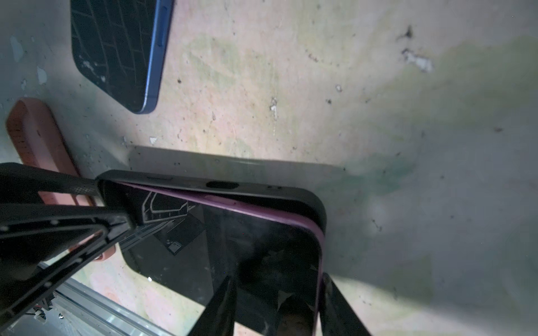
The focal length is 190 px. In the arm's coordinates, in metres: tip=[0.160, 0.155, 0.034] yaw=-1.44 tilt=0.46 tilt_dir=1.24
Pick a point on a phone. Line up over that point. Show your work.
Phone: pixel (118, 29)
Going straight down, the gripper lands at: (287, 254)
Error right in the picture ≈ -0.097 m
Error up in the picture ≈ 0.120 m
Picture right, in the arm's axes = (cos(yaw), sin(yaw)) = (cos(-1.44), sin(-1.44)) = (0.130, -0.991)
Picture up, in the arm's axes = (-sin(yaw), cos(yaw)) = (0.991, 0.130)
Move = error right · picture right + error up · picture up = -0.097 · (0.130, -0.991) + 0.120 · (0.991, 0.130) = (0.106, 0.112) m
New position = tip + move = (0.160, 0.155) + (0.106, 0.112) = (0.266, 0.267) m
Length of the move = √(0.106² + 0.112²) = 0.154 m
Already lined up (within 0.02 m)? 0.154 ≥ 0.02, so no
